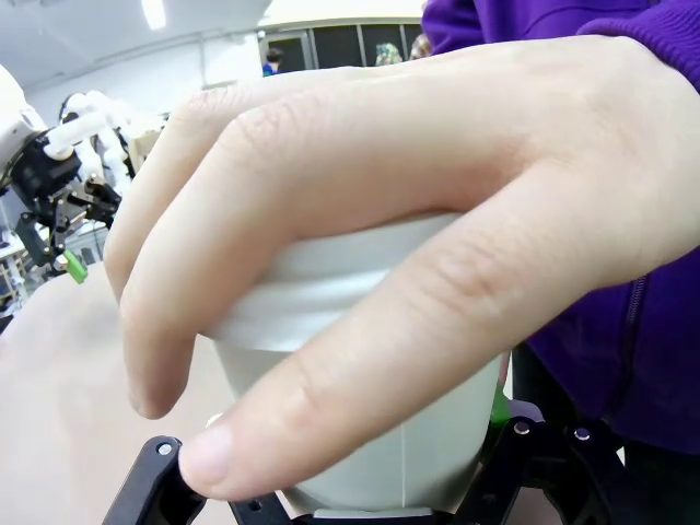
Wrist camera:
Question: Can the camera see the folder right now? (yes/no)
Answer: No.

